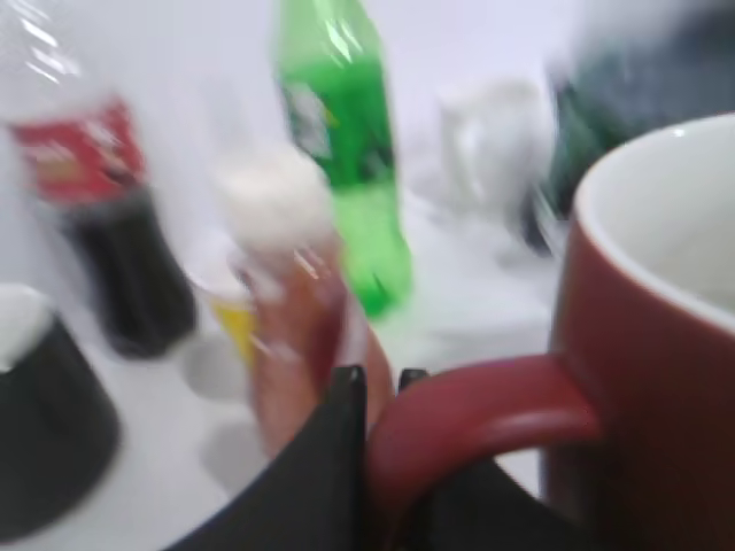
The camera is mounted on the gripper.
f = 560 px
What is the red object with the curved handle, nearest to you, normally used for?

Drinking hot drinks.

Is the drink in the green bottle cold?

Can't tell from the photo.

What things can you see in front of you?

I see a red mug with a white inside, a green bottle, a bottle of dark drink with a red label, a reddish bottle with a white top, a white mug, and a dark cup-like object on a white surface.

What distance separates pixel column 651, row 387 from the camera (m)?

around 0.069 m

